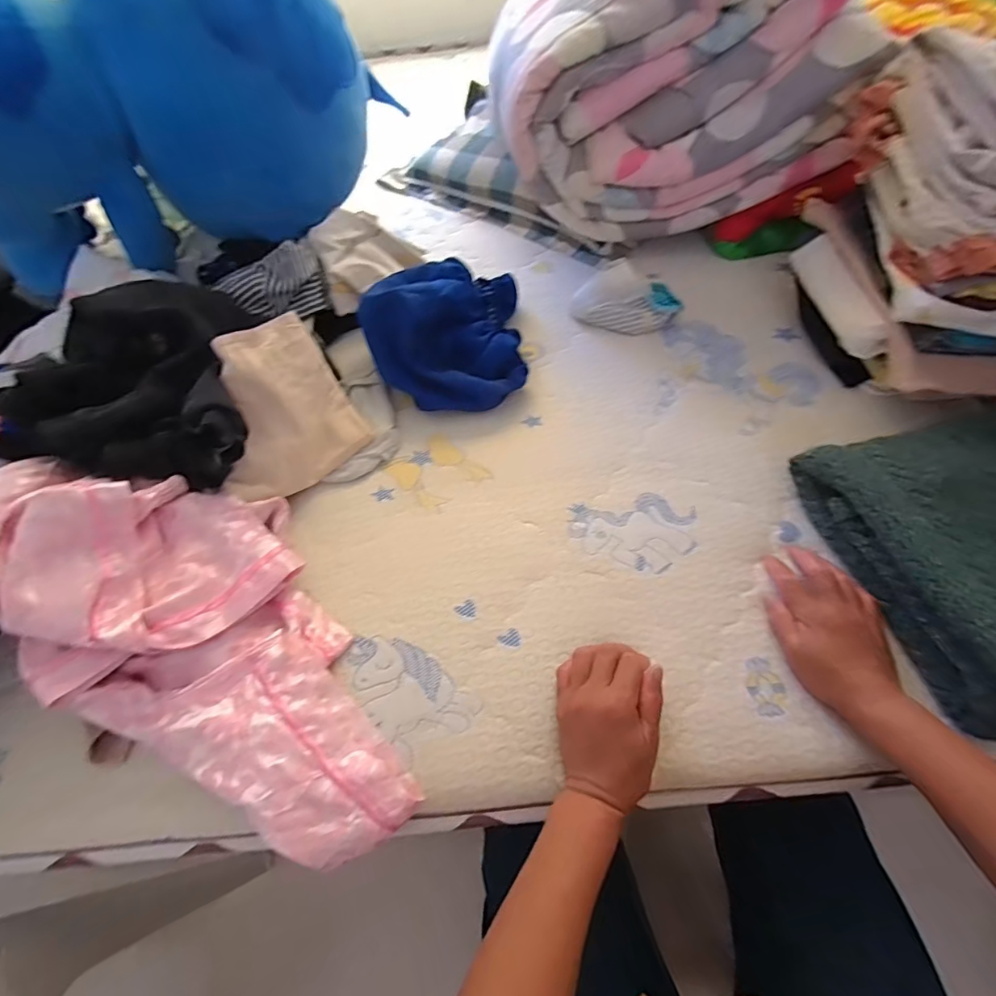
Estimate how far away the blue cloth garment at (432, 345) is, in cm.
67.6
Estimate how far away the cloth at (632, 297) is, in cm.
73.3
